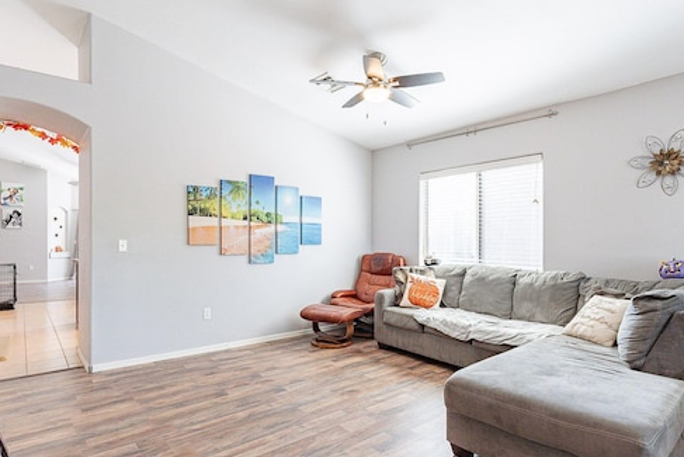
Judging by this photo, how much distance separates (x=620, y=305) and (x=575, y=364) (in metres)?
0.89

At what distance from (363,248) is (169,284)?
2797 mm

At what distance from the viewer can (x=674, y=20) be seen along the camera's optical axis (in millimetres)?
2682

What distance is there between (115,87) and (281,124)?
1.80m

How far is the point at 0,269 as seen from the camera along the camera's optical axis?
30.5 ft

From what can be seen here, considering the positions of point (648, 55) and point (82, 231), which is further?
point (82, 231)

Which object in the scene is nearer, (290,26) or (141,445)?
(141,445)

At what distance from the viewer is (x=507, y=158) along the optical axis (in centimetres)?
438

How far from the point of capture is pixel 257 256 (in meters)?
4.68

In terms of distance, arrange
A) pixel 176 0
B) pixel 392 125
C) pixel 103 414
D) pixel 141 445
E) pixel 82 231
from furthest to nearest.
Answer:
pixel 392 125
pixel 82 231
pixel 176 0
pixel 103 414
pixel 141 445

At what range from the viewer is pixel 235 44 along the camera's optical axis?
12.5ft

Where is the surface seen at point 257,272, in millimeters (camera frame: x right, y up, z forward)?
(-998, -525, 4694)

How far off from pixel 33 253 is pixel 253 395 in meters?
9.88

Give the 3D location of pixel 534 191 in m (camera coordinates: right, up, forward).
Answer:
(2.03, 0.38, 4.20)

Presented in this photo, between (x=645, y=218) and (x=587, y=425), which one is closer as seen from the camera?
(x=587, y=425)

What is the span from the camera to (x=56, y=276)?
10.9m

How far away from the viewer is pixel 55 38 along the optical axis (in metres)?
4.26

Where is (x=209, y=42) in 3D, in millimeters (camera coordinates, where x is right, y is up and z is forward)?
(-1254, 1754, 3862)

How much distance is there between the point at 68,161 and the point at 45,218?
2528 mm

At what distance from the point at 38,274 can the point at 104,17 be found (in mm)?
9028

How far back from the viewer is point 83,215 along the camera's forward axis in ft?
12.8

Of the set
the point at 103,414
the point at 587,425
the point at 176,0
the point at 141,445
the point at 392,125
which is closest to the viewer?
the point at 587,425

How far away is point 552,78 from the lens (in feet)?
11.6
